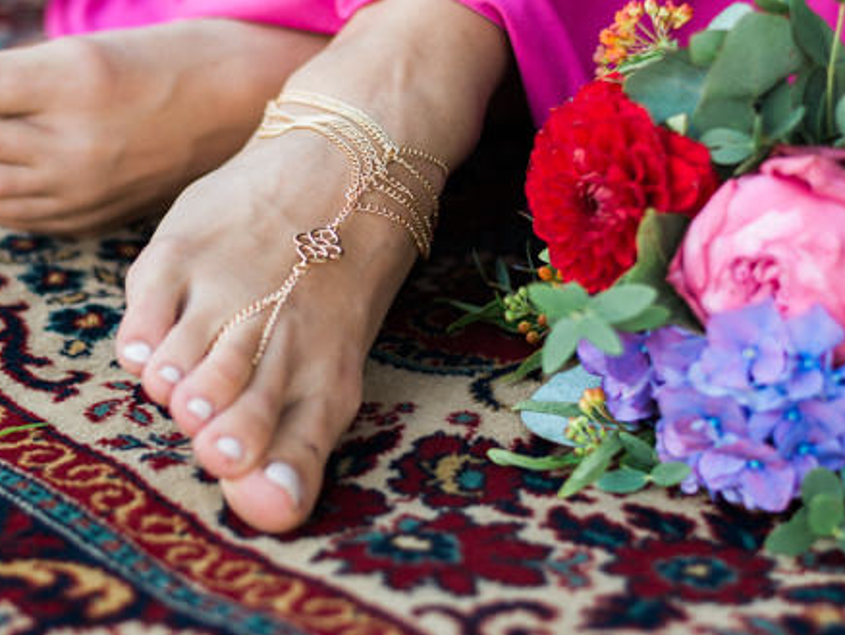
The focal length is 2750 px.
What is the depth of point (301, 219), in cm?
89.9
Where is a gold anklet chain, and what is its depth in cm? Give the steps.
Location: (363, 193)
Edge pixels: (251, 363), (382, 128)
Span in pixels = √((382 - 251)² + (363 - 128)²) = 269 px
Physical span ≈ 9.0 cm
Depth = focal length × physical span / span in pixels = 2750 × 9.0 / 269 = 92.0 cm
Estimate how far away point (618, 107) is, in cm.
83.8
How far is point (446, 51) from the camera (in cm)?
93.4
